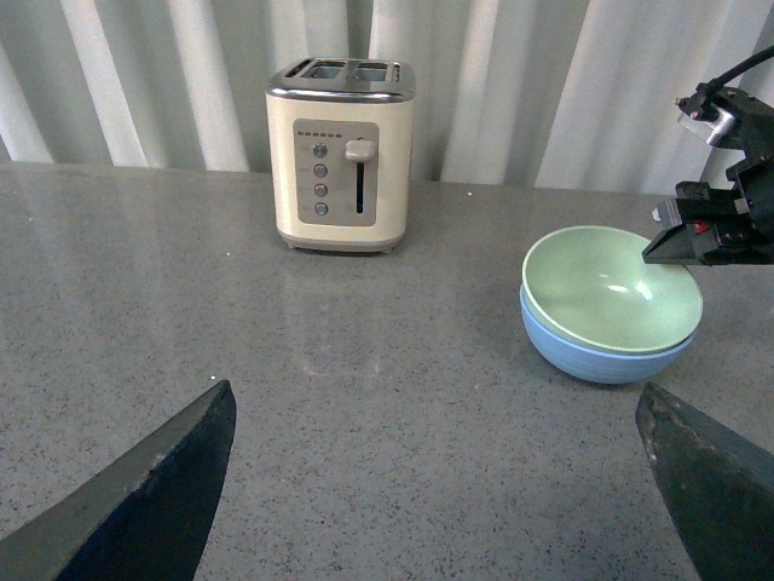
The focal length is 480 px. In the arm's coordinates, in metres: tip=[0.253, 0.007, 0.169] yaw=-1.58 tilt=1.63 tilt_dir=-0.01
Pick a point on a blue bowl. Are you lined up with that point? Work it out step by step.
Blue bowl: at (587, 363)
Spot straight below the gripper: below the picture
Gap right in the picture ≈ 0.144 m
Gap up in the picture ≈ 0.215 m
Picture right, in the arm's axes = (cos(yaw), sin(yaw)) = (cos(-1.58), sin(-1.58)) = (-0.009, -1.000)
Picture up, in the arm's axes = (-sin(yaw), cos(yaw)) = (1.000, -0.009)
Move = gap right × picture right + gap up × picture up = 0.144 × (-0.009, -1.000) + 0.215 × (1.000, -0.009) = (0.214, -0.146) m
Goal = tip + move = (0.253, 0.007) + (0.214, -0.146) = (0.467, -0.139) m
Length of the move = √(0.214² + (-0.146)²) = 0.259 m
Lined up (within 0.02 m)? 0.259 ≥ 0.02, so no
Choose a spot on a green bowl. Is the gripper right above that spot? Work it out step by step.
Green bowl: at (593, 291)
Spot straight below the gripper: below the picture
Gap right in the picture ≈ 0.186 m
Gap up in the picture ≈ 0.318 m
Picture right, in the arm's axes = (cos(yaw), sin(yaw)) = (cos(-1.58), sin(-1.58)) = (-0.009, -1.000)
Picture up, in the arm's axes = (-sin(yaw), cos(yaw)) = (1.000, -0.009)
Move = gap right × picture right + gap up × picture up = 0.186 × (-0.009, -1.000) + 0.318 × (1.000, -0.009) = (0.316, -0.189) m
Goal = tip + move = (0.253, 0.007) + (0.316, -0.189) = (0.569, -0.182) m
Length of the move = √(0.316² + (-0.189)²) = 0.368 m
Lined up (within 0.02 m)? 0.368 ≥ 0.02, so no
